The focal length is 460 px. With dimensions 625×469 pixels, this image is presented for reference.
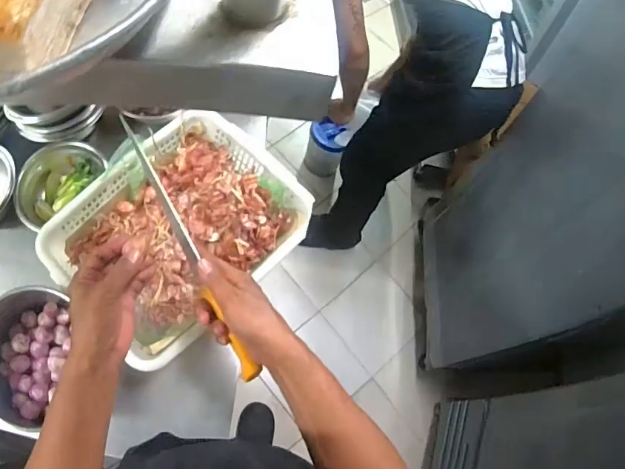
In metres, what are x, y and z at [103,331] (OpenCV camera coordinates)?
(-0.208, 0.100, 0.418)

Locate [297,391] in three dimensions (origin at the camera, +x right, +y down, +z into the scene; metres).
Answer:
(-0.010, 0.167, 0.471)

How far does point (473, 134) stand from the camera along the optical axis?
975mm

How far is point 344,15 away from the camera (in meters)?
0.974

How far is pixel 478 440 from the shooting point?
1.138 metres

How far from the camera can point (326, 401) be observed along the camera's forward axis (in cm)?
47.1

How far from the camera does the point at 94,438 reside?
1.277ft

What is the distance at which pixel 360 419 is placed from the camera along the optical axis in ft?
1.542

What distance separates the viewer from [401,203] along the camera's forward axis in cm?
177.7

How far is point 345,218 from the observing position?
1482mm

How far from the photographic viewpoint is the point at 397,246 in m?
1.721
